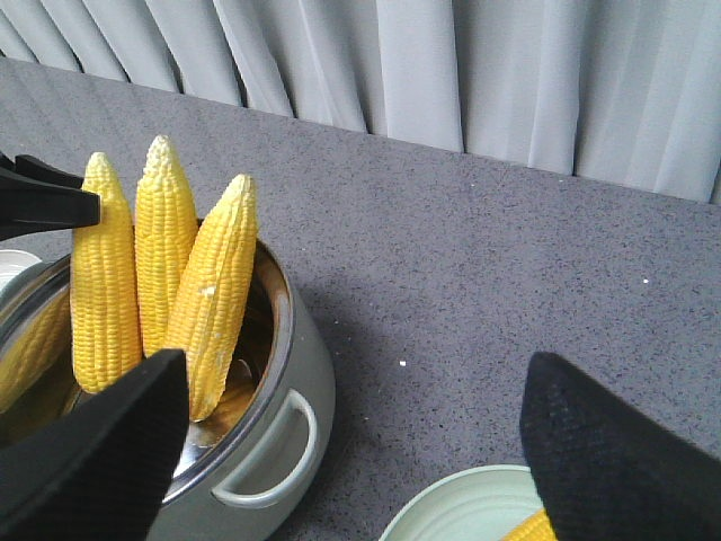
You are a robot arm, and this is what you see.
How far away does the spot at 175,287 sit from the point where this was shot?
A. 15.9 in
B. 11.0 in
C. 22.8 in

A. 15.9 in

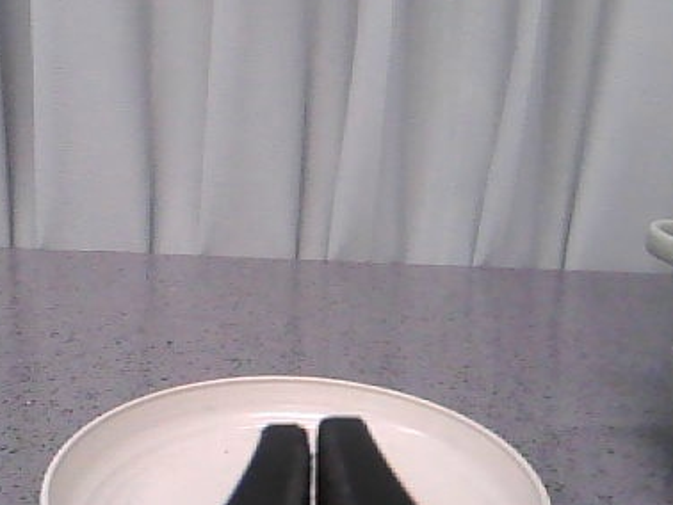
How far away does the spot at 93,374 sit from the point where this was shot?
A. 19.9 in
B. 10.4 in

A. 19.9 in

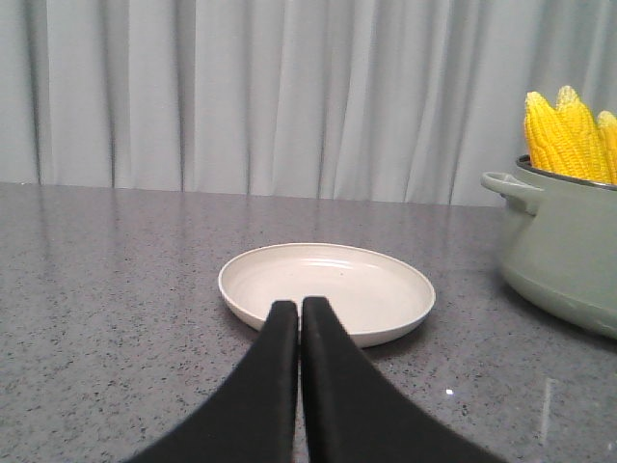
How far away does the spot at 204,300 sit from the point where this was shot?
A. 82.6 in
B. 17.8 in
C. 38.3 in

B. 17.8 in

